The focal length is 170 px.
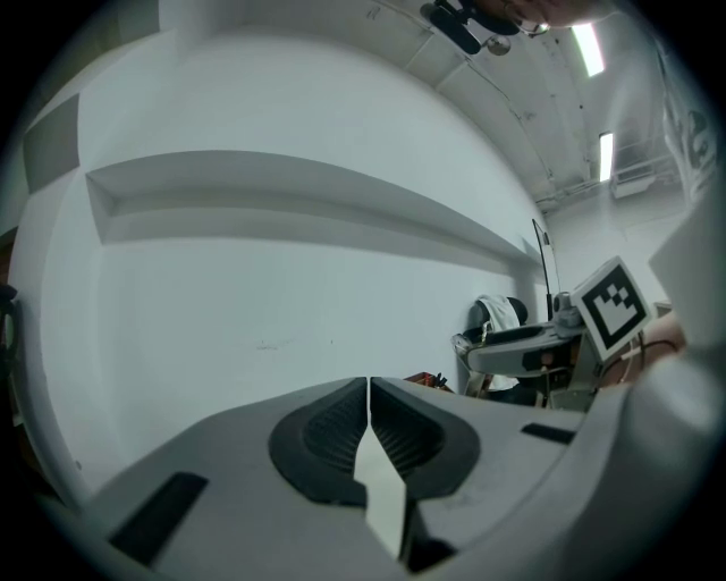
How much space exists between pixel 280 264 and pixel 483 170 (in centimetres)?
137.7

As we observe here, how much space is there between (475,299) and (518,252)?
2.377ft

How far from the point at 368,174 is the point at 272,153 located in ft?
0.820

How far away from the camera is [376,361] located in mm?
545

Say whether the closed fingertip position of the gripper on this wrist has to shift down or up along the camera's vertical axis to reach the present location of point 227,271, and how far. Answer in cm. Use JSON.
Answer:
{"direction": "up", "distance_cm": 10.2}

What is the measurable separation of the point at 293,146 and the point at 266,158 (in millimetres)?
72

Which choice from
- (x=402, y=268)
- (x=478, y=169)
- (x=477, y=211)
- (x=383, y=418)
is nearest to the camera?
(x=383, y=418)

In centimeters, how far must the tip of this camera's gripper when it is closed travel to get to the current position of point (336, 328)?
40.5

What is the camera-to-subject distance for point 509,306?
2.487ft

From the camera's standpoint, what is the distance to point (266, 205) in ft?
1.448

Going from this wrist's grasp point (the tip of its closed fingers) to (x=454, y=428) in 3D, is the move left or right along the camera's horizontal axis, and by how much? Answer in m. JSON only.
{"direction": "right", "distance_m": 0.025}

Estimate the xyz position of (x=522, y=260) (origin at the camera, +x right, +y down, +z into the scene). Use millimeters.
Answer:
(1546, -291, 1322)

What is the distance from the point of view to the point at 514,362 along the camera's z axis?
12.5 cm

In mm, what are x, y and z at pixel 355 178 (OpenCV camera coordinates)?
(-27, -315, 433)

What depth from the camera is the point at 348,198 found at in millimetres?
523

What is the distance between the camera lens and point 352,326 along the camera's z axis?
523 millimetres

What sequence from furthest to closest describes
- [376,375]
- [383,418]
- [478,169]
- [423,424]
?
[478,169] → [376,375] → [383,418] → [423,424]

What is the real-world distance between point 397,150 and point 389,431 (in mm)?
709

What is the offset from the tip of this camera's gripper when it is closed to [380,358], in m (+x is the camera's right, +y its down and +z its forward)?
(0.044, 0.178, 0.445)

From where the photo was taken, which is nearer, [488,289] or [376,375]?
[376,375]

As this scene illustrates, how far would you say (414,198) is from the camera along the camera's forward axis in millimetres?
528

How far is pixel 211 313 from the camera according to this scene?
0.349 metres

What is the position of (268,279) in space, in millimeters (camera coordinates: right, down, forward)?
(-263, -28, 428)

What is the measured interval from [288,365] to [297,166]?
1.731 ft

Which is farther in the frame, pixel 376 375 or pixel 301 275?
pixel 376 375

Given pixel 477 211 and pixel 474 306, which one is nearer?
pixel 477 211

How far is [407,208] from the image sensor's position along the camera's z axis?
59.2 centimetres
